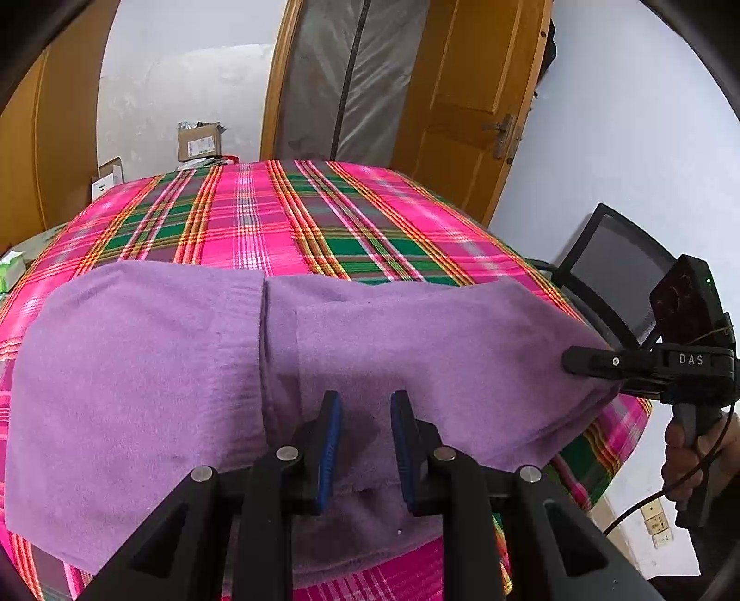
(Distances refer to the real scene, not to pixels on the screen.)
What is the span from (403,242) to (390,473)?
0.276 m

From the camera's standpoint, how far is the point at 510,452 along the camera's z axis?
13.2 centimetres

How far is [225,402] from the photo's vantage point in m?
0.108

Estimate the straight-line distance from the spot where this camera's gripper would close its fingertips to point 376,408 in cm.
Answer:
0.9

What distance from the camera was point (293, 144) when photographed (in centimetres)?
141.3

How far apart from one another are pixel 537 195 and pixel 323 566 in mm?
1267

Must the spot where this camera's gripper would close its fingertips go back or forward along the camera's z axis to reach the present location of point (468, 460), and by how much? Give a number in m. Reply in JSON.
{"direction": "back", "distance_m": 0.055}

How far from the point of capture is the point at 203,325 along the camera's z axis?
13.3 centimetres

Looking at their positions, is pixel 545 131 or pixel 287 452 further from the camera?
pixel 545 131

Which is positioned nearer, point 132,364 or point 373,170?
point 132,364

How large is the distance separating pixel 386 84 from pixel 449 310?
1847 millimetres

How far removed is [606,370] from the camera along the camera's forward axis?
0.143 metres

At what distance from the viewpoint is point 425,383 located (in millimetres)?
151

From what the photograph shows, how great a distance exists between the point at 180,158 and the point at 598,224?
5.509ft

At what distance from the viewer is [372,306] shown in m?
0.181

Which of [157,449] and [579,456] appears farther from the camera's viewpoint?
[579,456]

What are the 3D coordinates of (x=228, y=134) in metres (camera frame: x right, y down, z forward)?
(-0.680, -0.929, 1.038)

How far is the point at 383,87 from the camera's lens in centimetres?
130.5

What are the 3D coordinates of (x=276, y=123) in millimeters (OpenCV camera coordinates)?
(-448, -990, 1091)

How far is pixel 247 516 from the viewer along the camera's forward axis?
0.169 ft

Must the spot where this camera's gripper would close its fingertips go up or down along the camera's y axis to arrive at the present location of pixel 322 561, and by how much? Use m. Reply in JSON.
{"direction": "down", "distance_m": 0.057}

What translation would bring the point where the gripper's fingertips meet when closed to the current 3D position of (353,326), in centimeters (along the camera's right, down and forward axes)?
(-0.8, -3.4, 3.7)

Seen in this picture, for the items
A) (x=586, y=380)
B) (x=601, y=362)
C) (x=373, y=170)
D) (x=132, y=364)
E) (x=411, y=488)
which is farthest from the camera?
(x=373, y=170)

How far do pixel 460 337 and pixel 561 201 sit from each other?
41.57 inches

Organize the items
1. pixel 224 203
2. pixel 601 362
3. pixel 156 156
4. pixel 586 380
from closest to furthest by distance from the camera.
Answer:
1. pixel 601 362
2. pixel 586 380
3. pixel 224 203
4. pixel 156 156

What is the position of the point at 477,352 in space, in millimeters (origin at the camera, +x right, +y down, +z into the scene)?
(71, 18, 175)

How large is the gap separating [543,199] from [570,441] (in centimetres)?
110.0
